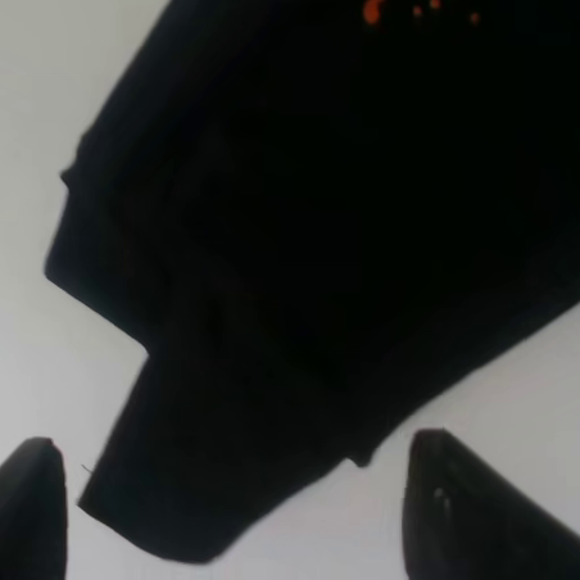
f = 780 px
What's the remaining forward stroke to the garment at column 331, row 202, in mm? Something like 109 millimetres.
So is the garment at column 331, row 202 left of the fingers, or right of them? I'm going with right.
